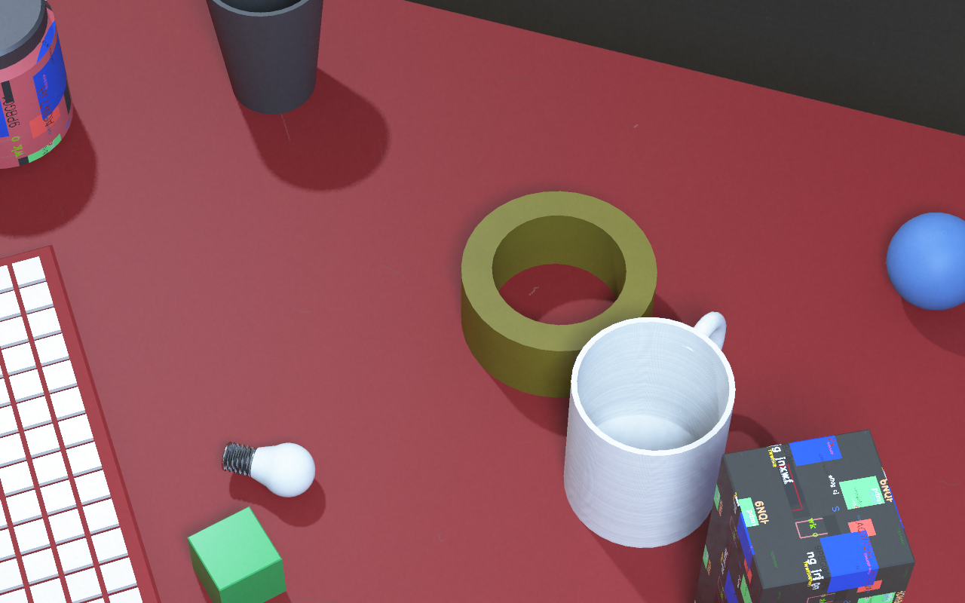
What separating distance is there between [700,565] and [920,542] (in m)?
0.123

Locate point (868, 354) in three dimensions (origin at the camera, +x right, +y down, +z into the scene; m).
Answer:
(0.223, 0.031, 1.337)

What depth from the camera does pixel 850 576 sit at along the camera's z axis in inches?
40.39

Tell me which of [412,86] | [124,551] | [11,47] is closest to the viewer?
[124,551]

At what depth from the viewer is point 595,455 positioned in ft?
3.956

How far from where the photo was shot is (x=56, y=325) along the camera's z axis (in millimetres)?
1321

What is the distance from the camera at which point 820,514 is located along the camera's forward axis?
1.039m

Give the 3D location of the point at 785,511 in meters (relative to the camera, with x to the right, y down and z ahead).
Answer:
(0.136, 0.094, 1.040)

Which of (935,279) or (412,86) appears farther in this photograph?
(412,86)

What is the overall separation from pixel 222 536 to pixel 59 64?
1.072 ft

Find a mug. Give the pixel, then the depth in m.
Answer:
(651, 410), 1.301 m

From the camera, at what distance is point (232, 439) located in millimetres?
1300

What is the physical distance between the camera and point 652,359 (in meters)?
1.259

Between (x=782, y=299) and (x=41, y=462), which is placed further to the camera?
(x=782, y=299)

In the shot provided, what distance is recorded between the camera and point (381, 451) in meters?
1.296

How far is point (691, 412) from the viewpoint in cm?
128.3

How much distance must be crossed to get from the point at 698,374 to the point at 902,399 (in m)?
0.142
